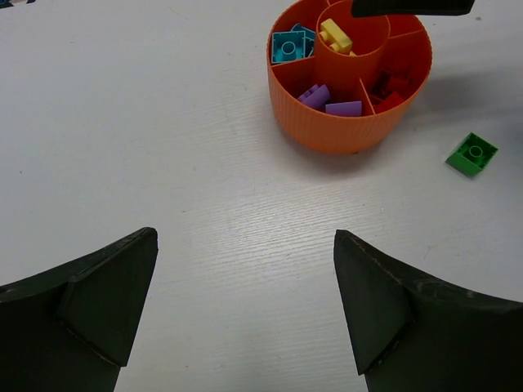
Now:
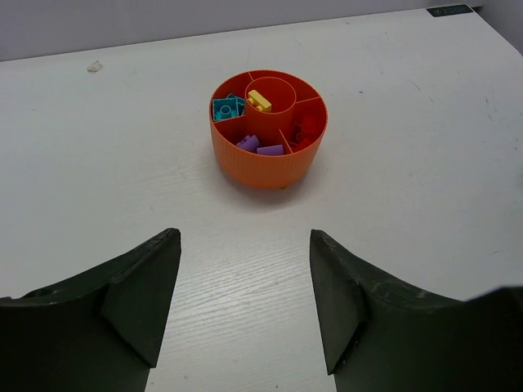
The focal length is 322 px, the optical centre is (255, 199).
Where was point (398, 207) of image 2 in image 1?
[510, 189]
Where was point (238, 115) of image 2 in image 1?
[304, 56]
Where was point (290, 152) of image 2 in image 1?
[371, 112]
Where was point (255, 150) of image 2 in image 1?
[323, 107]
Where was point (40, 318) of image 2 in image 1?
on the gripper
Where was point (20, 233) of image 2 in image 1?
[59, 188]
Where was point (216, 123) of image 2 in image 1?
[275, 67]
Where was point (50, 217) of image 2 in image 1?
[88, 171]
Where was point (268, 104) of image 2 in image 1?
[347, 42]
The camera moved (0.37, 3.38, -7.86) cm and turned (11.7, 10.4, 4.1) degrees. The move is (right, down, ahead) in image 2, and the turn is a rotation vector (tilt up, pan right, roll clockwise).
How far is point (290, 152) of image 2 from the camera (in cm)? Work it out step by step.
Same point in image 1: (371, 112)
Lens distortion: small
With the camera's turn undone = (371, 112) rotated by (-11.7, -10.4, -4.1) degrees = (302, 177)
Shift in y = 177 - 152 = 25 px
Pixels from centre = 177 - 199 = -22 px
Depth = (focal length * move down - pixels from centre * move ahead) / shift = (322 * 3.38 - (-22) * (-7.86)) / 25 = (1088.36 - 172.92) / 25 = 915.44 / 25 = 36.6 cm
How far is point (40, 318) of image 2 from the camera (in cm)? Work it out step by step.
Same point in image 1: it moves with the camera, so can't triangulate
Depth: about 5.5 cm
